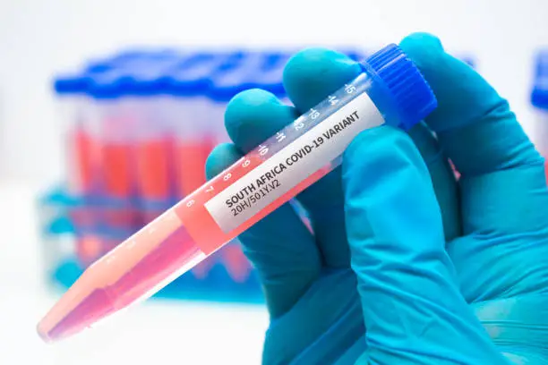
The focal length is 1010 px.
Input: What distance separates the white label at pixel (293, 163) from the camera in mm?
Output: 254
